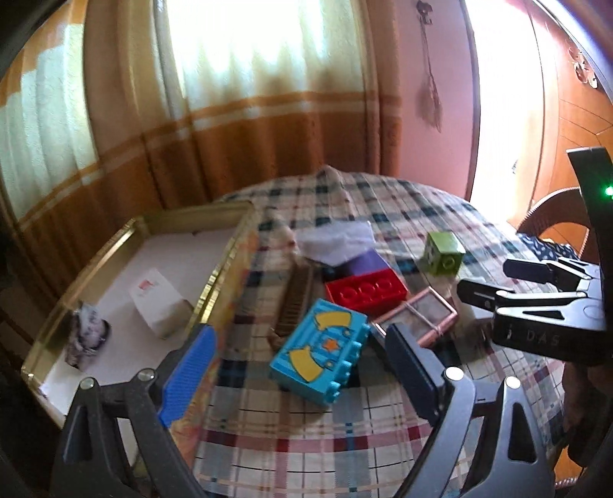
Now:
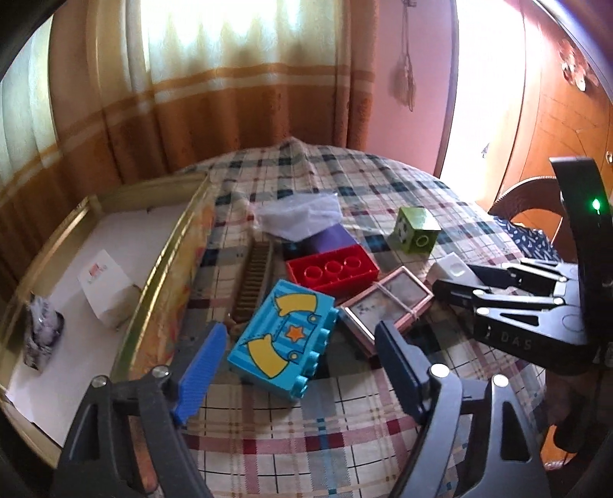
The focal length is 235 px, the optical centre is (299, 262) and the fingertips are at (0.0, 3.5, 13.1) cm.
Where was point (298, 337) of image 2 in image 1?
[333, 348]
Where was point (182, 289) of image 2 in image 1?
[229, 306]
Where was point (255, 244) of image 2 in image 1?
[297, 268]
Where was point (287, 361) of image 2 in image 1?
[323, 368]
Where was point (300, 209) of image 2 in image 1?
[337, 236]
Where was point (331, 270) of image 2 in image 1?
[365, 291]
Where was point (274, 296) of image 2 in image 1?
[314, 313]
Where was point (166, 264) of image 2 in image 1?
[217, 283]
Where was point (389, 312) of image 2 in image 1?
[415, 329]
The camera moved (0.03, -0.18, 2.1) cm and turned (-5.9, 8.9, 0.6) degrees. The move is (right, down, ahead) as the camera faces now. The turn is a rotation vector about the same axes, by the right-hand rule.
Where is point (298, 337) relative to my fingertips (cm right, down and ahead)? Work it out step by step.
Match in image 1: (333, 348)
Lens distortion: too large to triangulate
Estimated depth ≈ 12.1 cm
Right of the camera = (x - centre x) * depth / focal length = (298 - 299) * 12.1 / 235 = -0.1 cm
Down from the camera = (y - centre y) * depth / focal length = (337 - 262) * 12.1 / 235 = 3.9 cm
From the fingertips = (right, down, depth) - fingertips = (-0.1, 3.9, 12.1) - (0.0, 3.5, 13.1) = (-0.1, 0.4, -1.0) cm
Between the fingers? yes
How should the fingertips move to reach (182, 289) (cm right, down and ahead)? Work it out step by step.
Match in image 1: (229, 306)
Lens distortion: small
Corrected for the turn = (229, 306) rotated by (5.9, -8.9, -0.6) degrees = (189, 284)
Disparity in x = 189 - 182 = 7 px, too small to triangulate
Estimated depth ≈ 15.6 cm
Right of the camera ≈ -8.6 cm
Down from the camera ≈ 2.0 cm
From the fingertips = (right, down, depth) - fingertips = (-8.6, 2.0, 15.6) - (0.0, 3.5, 13.1) = (-8.6, -1.5, 2.5) cm
Between the fingers? no
